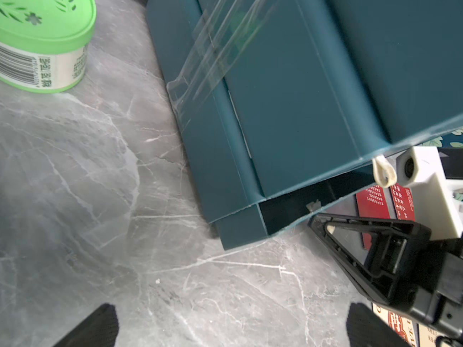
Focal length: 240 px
The forward distance from the fingertips along the gripper's axis to the green-lidded round tin at (26, 9) is 3.8 inches.
The arm's lateral step to align the jaws with the green-lidded round tin at (26, 9) is 4.6 inches left.
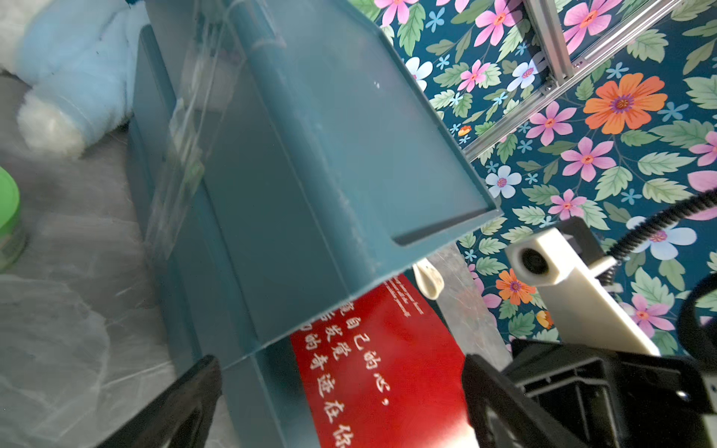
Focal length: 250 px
The forward distance from the fingertips along the gripper's axis to the white plush toy at (68, 42) is 7.0 inches.
The arm's lateral step to align the jaws with the white plush toy at (68, 42) is 8.8 inches left.
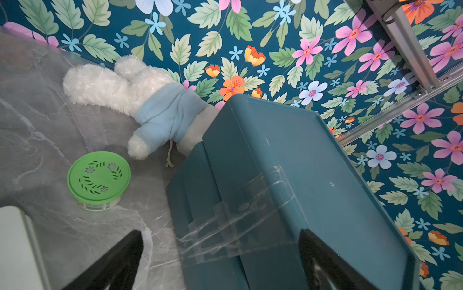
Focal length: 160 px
The forward distance from the fingertips along the gripper's axis to the white plush toy at (137, 90) is 9.2 inches.
The arm's lateral step to align the jaws with the green lid at (98, 175) is 6.5 inches left.
